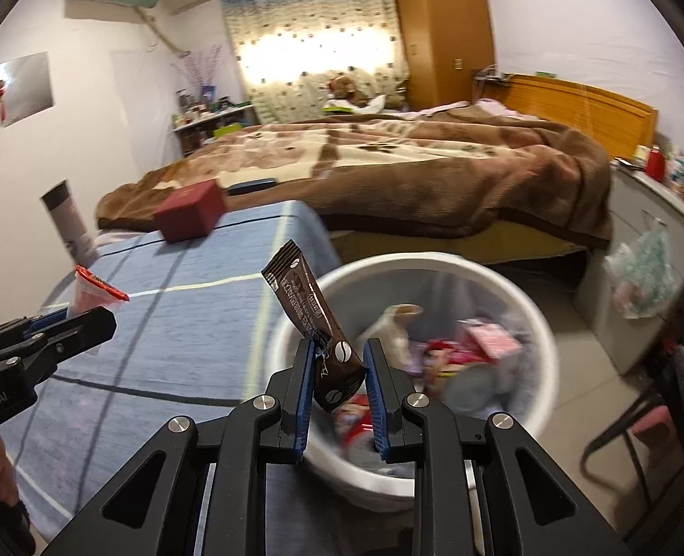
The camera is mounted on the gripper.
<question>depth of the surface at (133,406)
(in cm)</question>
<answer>Approx. 18.5 centimetres</answer>
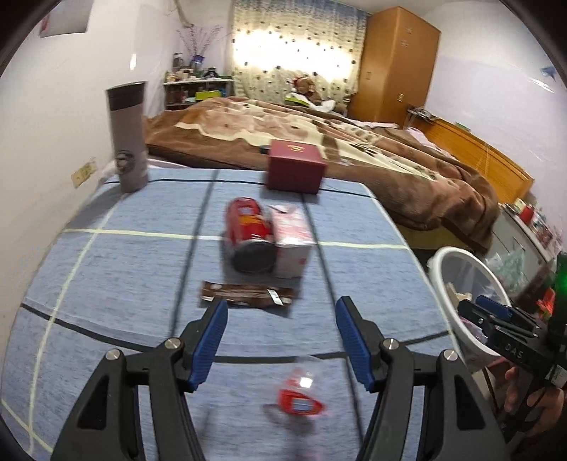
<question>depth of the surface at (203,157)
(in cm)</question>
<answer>Approx. 54.2 centimetres</answer>
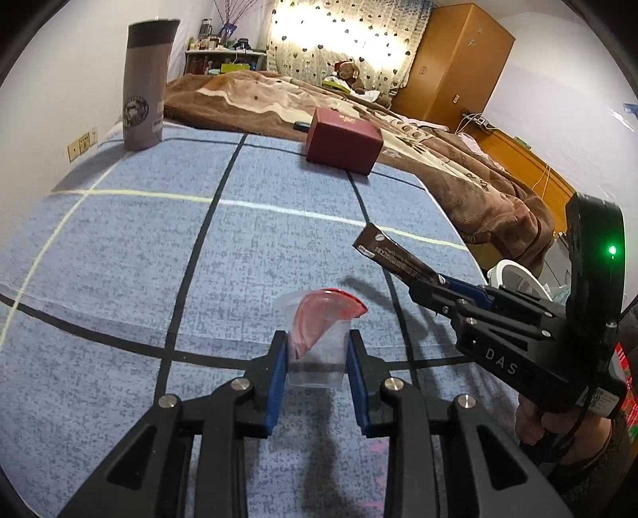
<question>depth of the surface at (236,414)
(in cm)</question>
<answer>Approx. 6.5 centimetres</answer>
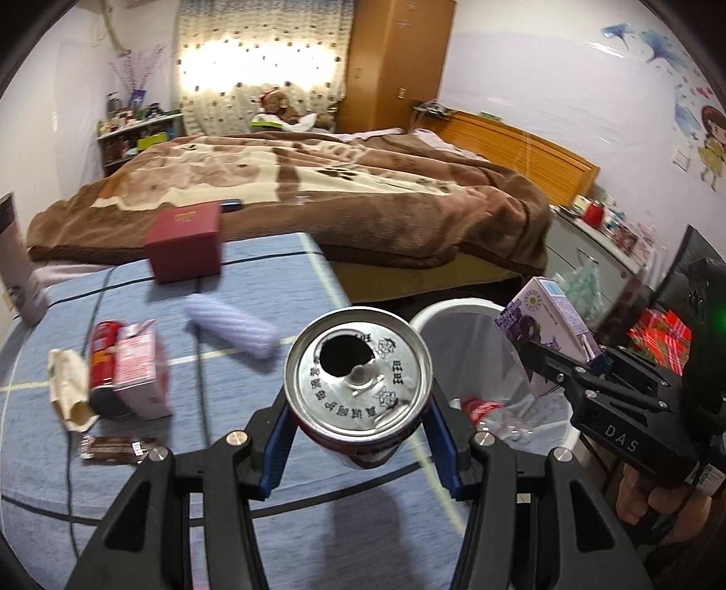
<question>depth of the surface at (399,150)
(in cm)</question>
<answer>Approx. 139.1 centimetres</answer>
